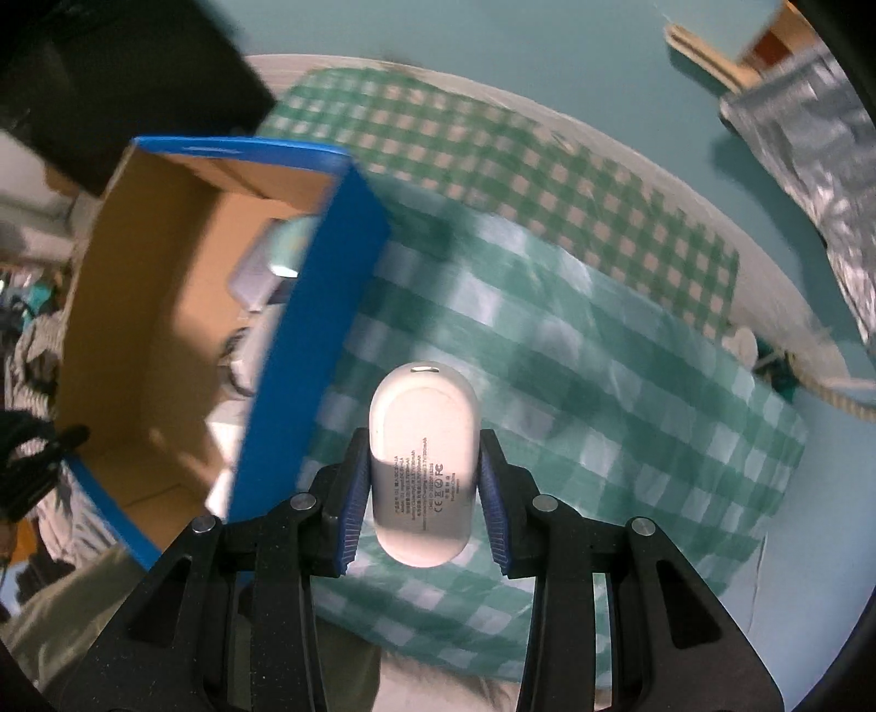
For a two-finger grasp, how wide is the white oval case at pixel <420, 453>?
I'd estimate 3.3 centimeters.
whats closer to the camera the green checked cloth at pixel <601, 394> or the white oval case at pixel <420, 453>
It's the white oval case.
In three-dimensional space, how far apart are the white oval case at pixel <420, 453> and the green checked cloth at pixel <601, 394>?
Around 18.6 centimeters, point to point.
